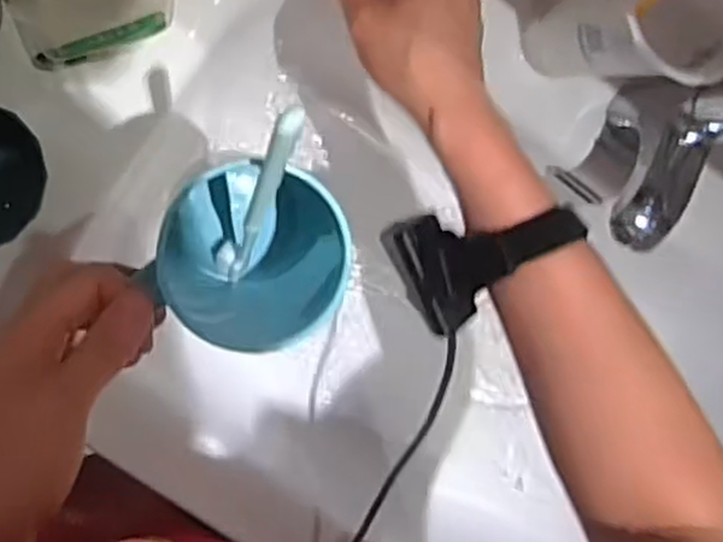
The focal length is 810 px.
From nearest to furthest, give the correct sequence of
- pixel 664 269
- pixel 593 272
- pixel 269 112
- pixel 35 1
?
1. pixel 593 272
2. pixel 35 1
3. pixel 269 112
4. pixel 664 269

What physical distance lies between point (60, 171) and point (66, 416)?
0.265m

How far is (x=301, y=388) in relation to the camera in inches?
28.97

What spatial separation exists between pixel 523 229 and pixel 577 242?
1.11 inches

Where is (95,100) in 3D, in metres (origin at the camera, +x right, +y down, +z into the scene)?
(-0.183, -0.118, 0.534)

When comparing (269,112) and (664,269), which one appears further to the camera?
(664,269)

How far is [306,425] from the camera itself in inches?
28.21

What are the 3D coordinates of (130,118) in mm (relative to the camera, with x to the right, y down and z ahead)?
(-162, -107, 547)

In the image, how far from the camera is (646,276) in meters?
0.788

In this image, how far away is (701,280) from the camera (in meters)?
0.756

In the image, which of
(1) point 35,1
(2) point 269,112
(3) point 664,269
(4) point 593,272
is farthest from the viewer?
(3) point 664,269

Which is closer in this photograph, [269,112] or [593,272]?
[593,272]

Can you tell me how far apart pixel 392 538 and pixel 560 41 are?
426 mm

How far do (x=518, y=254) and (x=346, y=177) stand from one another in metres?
0.325

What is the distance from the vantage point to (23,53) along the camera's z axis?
50.9 centimetres

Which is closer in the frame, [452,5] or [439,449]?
[452,5]

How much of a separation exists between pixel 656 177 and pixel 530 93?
0.131m

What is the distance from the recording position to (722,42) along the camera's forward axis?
542 millimetres

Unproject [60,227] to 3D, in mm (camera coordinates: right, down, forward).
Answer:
(-207, -29, 534)

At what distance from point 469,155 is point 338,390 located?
353 mm

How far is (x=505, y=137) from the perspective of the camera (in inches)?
17.97

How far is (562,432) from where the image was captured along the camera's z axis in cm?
45.3

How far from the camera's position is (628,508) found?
1.402ft
